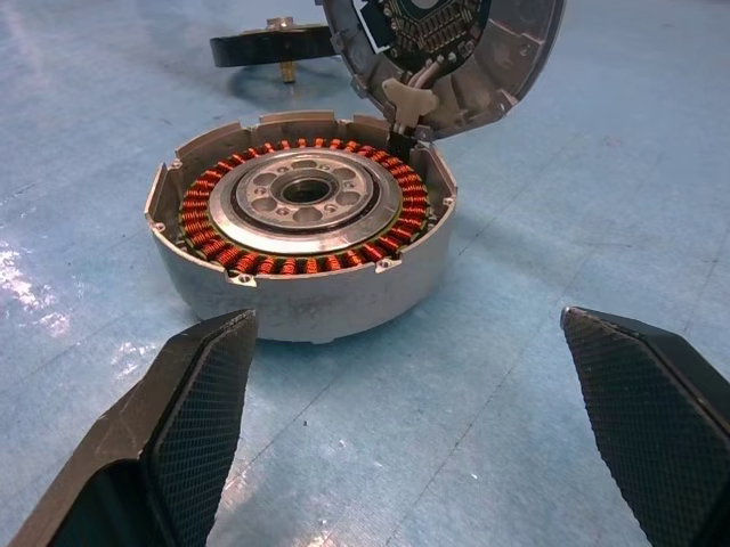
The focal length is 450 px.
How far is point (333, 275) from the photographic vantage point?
11.1cm

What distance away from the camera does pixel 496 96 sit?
12.8 cm

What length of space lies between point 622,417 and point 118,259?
16.8cm

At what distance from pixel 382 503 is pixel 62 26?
0.446m

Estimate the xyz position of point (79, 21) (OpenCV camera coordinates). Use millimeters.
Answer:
(-238, -215, 380)

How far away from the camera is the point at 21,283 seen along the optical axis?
163mm

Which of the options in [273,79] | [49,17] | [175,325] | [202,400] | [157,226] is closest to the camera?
[202,400]

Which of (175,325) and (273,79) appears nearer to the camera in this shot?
(175,325)

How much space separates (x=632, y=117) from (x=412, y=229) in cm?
18.2

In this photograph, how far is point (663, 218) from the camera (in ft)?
0.598

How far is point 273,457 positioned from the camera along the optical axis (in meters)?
0.116

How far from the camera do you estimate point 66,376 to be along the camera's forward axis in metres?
0.134

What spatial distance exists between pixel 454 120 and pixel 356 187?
1.52 inches

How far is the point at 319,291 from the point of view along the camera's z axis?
113 mm

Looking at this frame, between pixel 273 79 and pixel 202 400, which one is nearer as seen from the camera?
pixel 202 400

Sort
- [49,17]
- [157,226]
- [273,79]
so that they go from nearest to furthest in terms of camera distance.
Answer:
[157,226]
[273,79]
[49,17]

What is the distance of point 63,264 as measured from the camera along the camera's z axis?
169mm

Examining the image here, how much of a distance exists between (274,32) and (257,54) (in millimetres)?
15

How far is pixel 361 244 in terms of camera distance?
0.132m

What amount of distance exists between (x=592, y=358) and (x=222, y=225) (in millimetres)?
105

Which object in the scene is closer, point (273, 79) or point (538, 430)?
point (538, 430)

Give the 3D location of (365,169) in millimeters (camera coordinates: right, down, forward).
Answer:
(2, -36, 158)

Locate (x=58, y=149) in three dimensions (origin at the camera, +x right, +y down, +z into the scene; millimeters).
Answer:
(-154, -64, 230)
